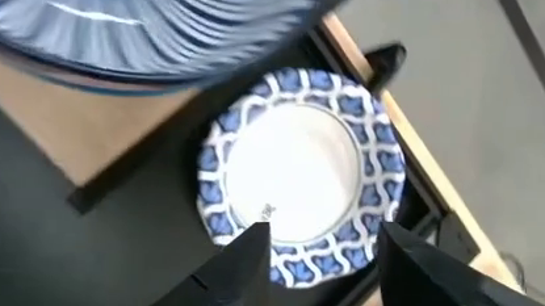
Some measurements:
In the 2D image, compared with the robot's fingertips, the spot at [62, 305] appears lower.
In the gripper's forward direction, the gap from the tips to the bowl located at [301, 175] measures 29 centimetres.
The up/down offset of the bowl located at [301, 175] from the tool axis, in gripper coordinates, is 9 centimetres down.
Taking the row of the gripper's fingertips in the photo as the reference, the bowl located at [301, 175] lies above it.
